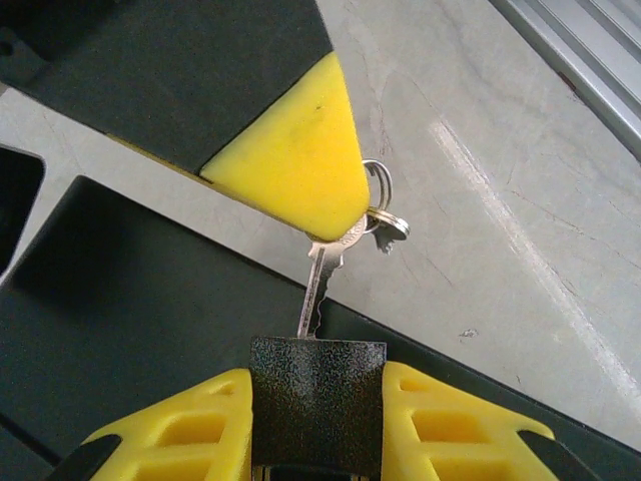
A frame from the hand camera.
Q: What's the depth of the padlock near (x=316, y=400) in this frame?
A: 8.5 cm
Q: So how far away from us is the key near (x=318, y=291) in this picture?
A: 10.0 cm
Q: Depth of the spot at (x=450, y=412) from the viewer?
A: 7.0 cm
Q: how far is it the padlock near (x=316, y=400) to the key near (x=318, y=291)
A: 2.7 cm
